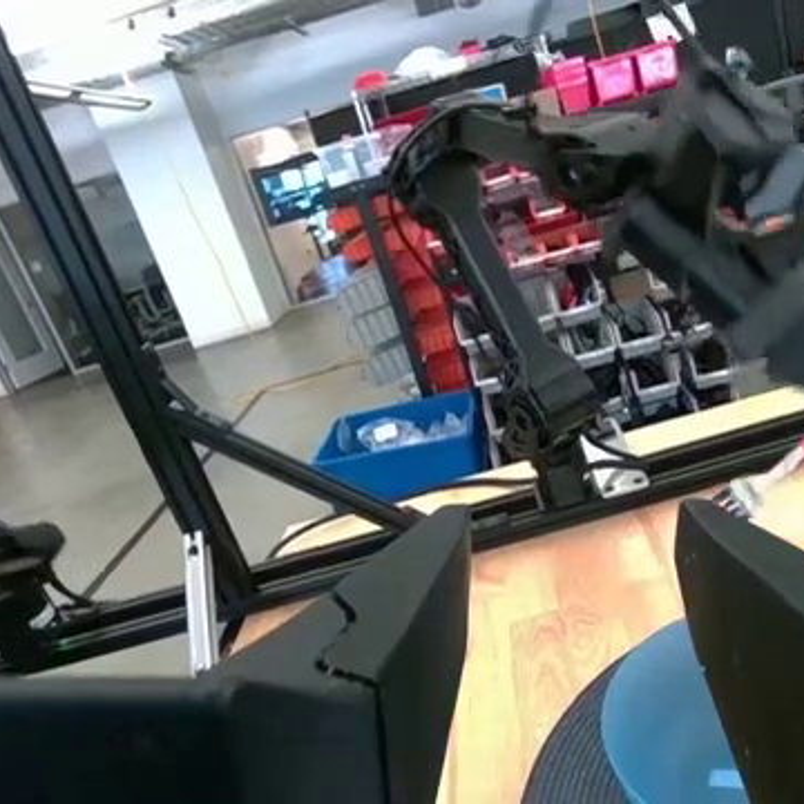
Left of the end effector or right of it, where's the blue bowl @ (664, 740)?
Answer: right
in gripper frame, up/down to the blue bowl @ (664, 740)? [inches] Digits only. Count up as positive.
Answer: -10.9
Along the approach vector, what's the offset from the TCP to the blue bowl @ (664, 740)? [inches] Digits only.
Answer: 9.0
